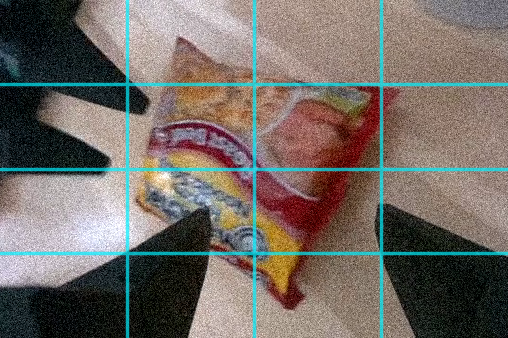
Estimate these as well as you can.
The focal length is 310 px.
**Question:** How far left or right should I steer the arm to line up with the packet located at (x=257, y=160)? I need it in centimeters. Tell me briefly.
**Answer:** Just about 1.4 centimetres to the left.

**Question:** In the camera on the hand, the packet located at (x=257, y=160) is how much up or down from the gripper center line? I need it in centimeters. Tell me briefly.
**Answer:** That's 0.6 centimetres up, gripper frame.

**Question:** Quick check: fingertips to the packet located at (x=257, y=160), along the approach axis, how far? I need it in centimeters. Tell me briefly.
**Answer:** Roughly 4.7 centimetres.

